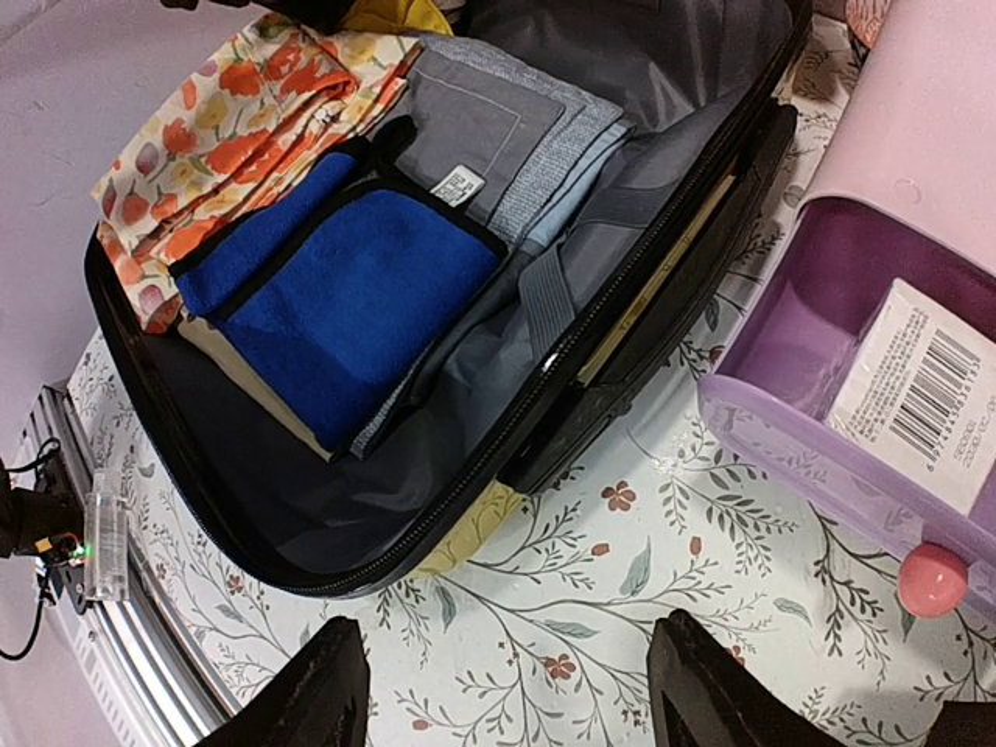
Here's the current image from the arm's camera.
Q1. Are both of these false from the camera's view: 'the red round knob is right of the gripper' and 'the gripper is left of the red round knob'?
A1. no

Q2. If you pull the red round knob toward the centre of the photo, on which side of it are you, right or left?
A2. left

